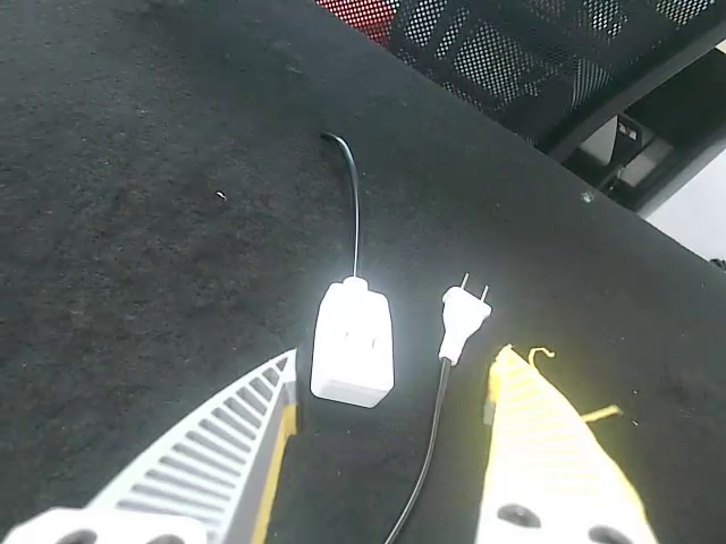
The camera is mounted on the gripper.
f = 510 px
Compare the depth of the spot at 231,20 and the spot at 431,304; which is closer to the camera?
The spot at 431,304
Tell me if the spot at 109,135 is farther away than the spot at 674,333.
No
Estimate how far from the lens the spot at 103,71 is. Round it.
29cm
depth from camera for the spot at 276,237
Round it.
26cm
Tell me how far into the scene the spot at 136,509 sits, measured from the camera. Round it.
8cm
distance the spot at 674,333 and the spot at 103,71
Round it.
37cm
